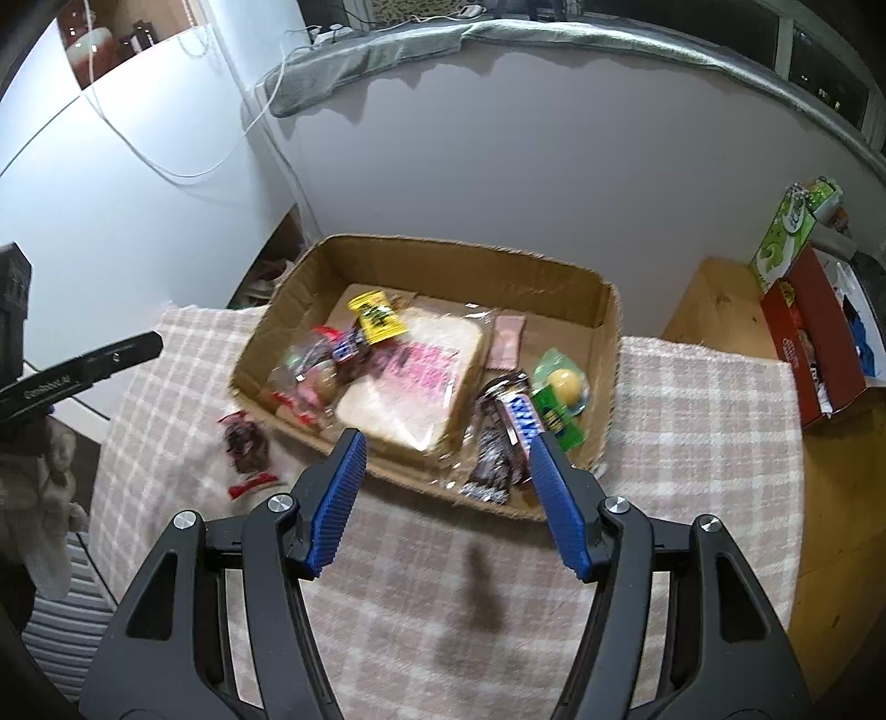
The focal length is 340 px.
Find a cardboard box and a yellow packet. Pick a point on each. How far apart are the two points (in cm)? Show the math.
Cardboard box: pixel (570, 308), depth ≈ 25.8 cm
Yellow packet: pixel (380, 323), depth ≈ 24.6 cm
Gap in the image plane ≈ 14.8 cm
Depth gap = 25.8 - 24.6 = 1.2 cm
Straight-line distance = sqrt(gap in the image plane^2 + depth gap^2) = sqrt(14.8^2 + 1.2^2) = 14.8 cm
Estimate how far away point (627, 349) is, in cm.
25.4
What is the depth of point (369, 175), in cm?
63.9
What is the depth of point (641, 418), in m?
0.224
